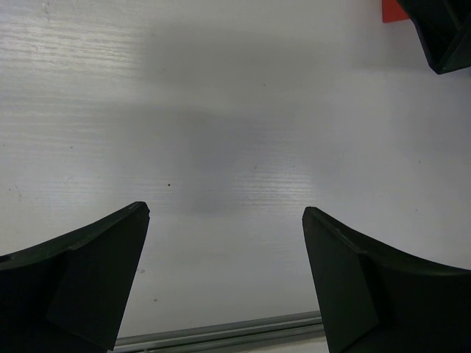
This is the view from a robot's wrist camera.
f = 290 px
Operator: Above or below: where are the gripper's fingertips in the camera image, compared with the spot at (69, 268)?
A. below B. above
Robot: B
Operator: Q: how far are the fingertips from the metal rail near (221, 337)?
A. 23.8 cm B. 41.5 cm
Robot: A
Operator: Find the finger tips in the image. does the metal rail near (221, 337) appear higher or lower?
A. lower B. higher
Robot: A
